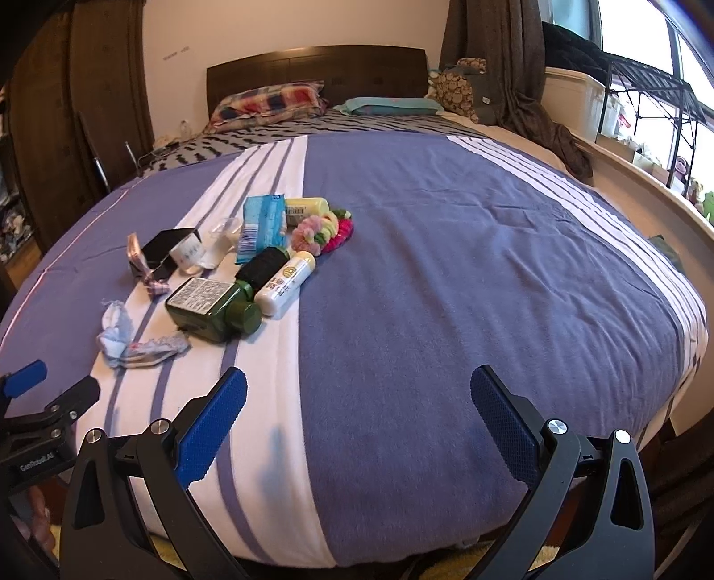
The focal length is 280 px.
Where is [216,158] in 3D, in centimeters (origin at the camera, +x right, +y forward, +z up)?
(-44.1, 70.9, 42.9)

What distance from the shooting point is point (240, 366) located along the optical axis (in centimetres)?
16.1

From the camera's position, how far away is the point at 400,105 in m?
1.226

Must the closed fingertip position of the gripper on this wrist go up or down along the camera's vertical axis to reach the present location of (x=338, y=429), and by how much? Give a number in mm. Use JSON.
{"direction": "down", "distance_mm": 36}

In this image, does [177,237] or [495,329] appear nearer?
[495,329]

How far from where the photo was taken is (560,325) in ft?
0.574

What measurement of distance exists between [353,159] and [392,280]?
390 mm

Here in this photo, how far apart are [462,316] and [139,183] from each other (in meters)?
0.979

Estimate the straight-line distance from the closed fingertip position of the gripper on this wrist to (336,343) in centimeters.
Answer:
4.7

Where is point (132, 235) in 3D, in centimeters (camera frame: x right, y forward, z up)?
(-25.9, 23.6, 6.8)

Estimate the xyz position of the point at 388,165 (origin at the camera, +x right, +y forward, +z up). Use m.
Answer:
(0.059, 0.473, 0.240)

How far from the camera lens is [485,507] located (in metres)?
0.111

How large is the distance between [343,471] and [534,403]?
4.77 inches

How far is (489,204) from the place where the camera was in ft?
1.176

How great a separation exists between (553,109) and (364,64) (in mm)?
1189

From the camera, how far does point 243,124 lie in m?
1.166

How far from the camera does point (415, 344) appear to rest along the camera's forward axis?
0.559ft

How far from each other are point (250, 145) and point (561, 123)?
4.158ft

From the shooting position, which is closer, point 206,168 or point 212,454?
point 212,454

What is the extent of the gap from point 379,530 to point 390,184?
0.414 m

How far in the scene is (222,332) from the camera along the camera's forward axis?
170 mm

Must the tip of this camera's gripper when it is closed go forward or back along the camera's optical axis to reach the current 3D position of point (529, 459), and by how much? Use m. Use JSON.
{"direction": "back", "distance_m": 0.073}

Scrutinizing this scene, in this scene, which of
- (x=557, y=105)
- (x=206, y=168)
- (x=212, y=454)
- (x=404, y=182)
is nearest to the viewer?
(x=212, y=454)

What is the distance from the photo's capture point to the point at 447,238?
0.261m

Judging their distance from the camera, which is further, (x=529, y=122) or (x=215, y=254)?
(x=529, y=122)

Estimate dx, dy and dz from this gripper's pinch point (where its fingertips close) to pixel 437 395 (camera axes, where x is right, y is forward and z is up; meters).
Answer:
(0.046, 0.017, -0.021)

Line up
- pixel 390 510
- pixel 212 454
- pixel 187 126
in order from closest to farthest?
pixel 212 454
pixel 390 510
pixel 187 126
